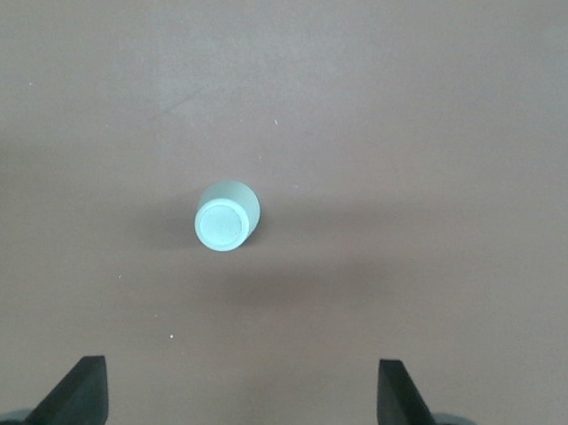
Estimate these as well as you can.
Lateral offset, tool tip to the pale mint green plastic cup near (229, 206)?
left 3.6 cm

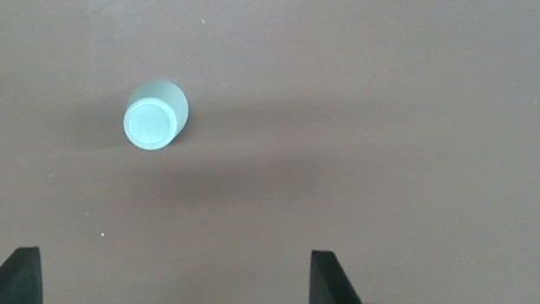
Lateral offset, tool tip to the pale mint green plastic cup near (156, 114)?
left 4.3 cm

